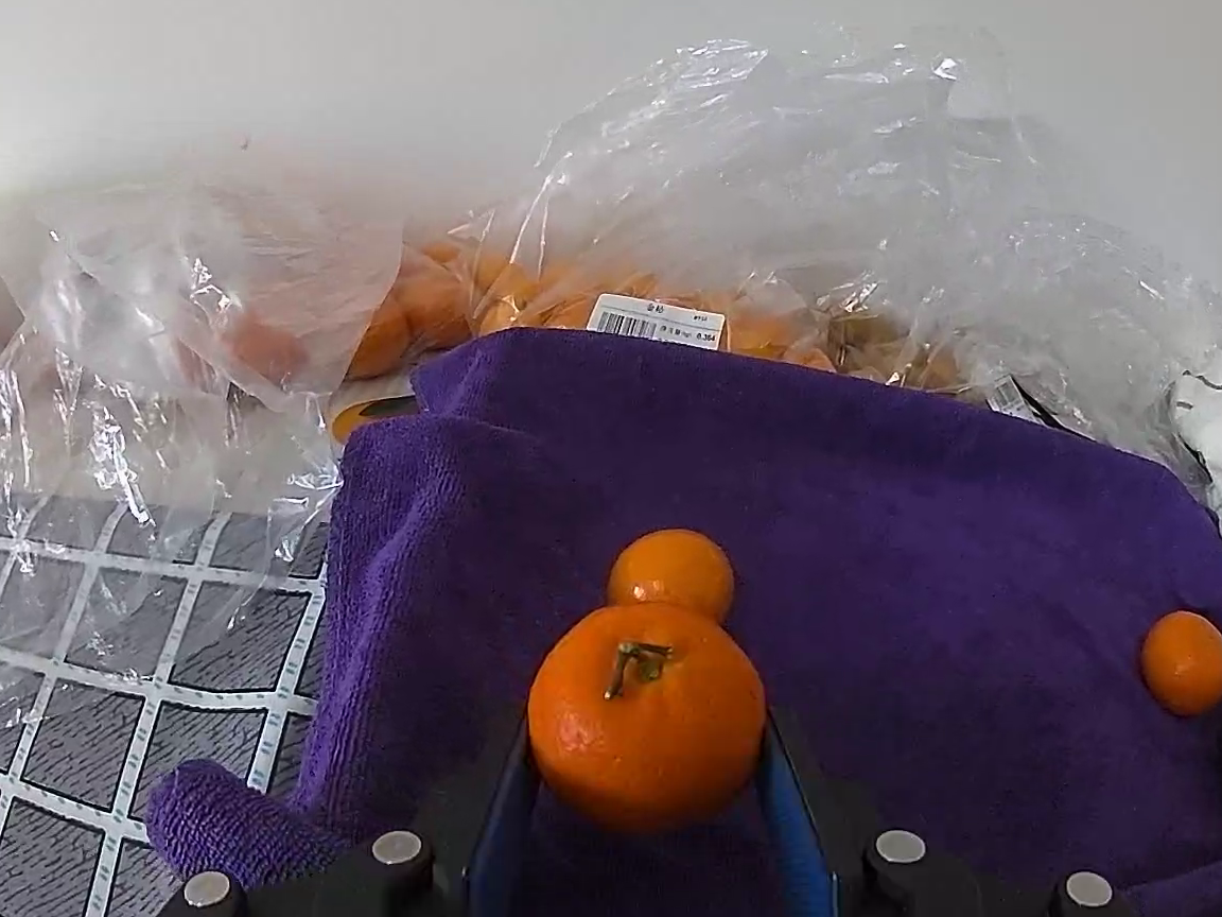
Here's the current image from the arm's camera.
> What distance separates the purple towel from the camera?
214 millimetres.
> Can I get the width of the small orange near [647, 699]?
39 millimetres.
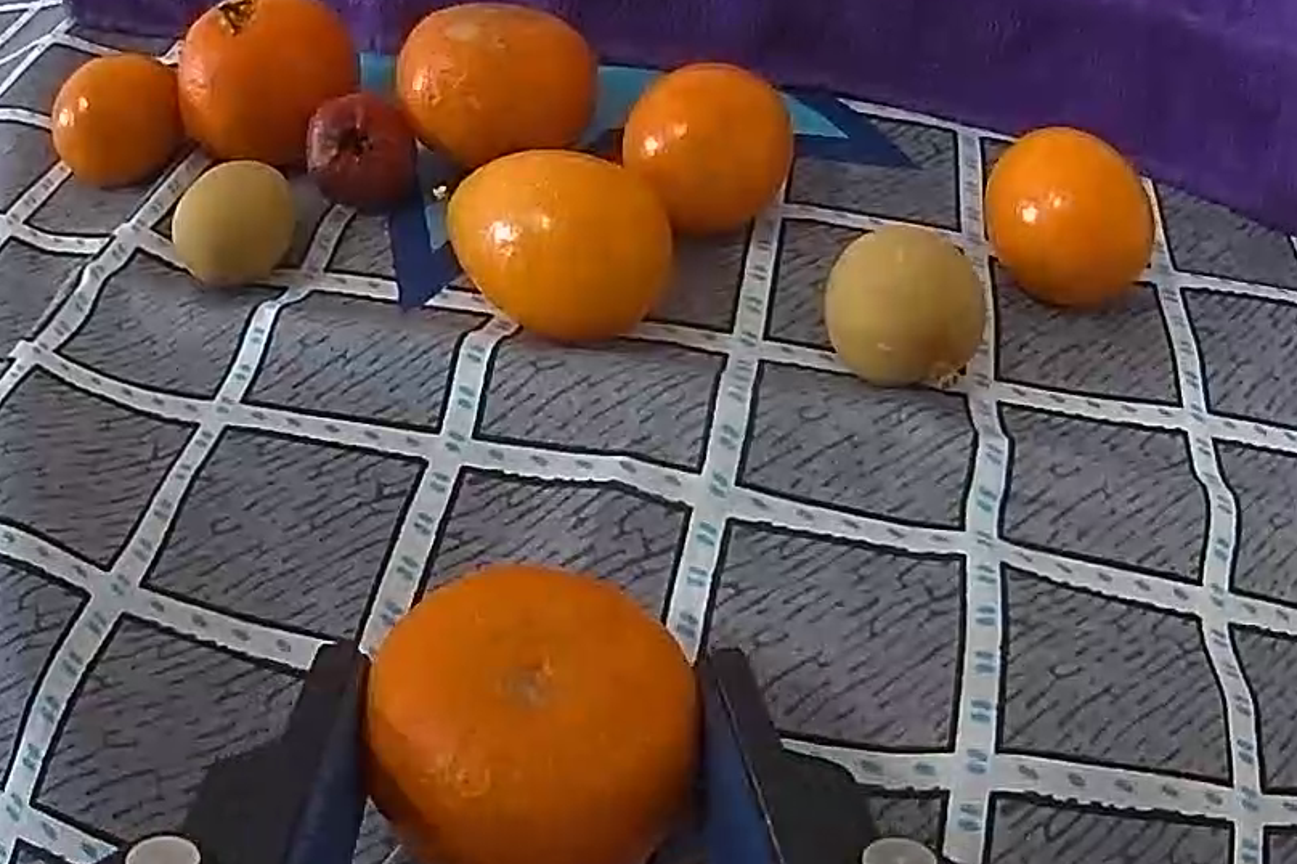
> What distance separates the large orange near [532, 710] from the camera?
99 millimetres.
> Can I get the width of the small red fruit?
22 millimetres.
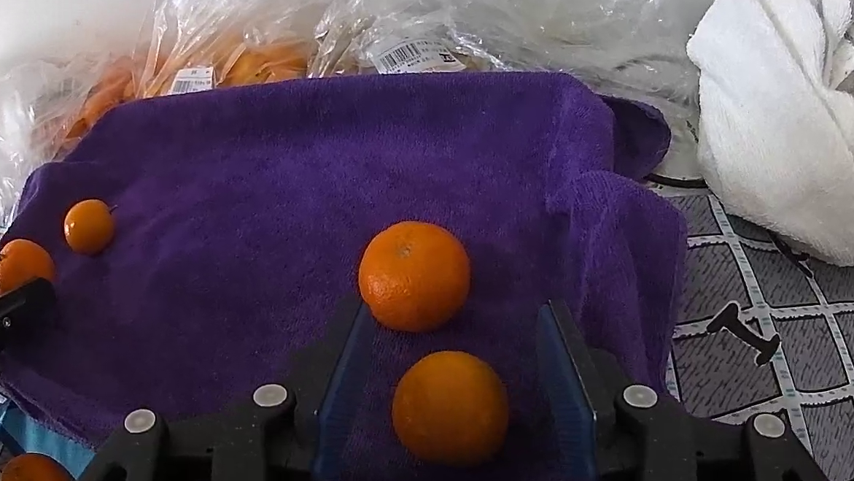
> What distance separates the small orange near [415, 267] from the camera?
146 millimetres.
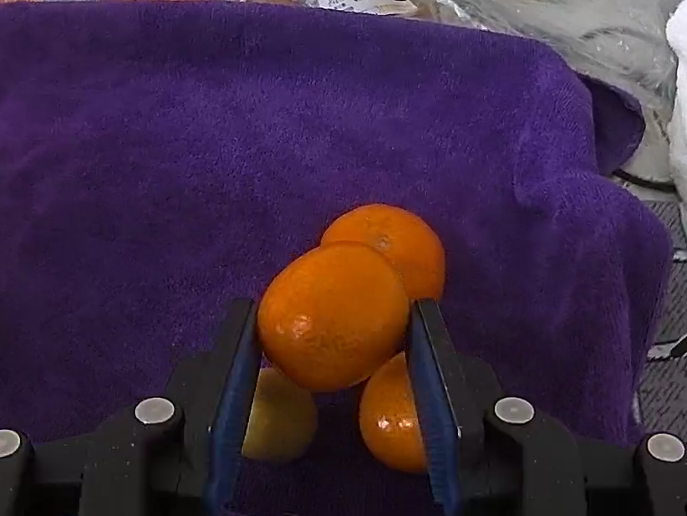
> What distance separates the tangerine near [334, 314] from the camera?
104 millimetres.
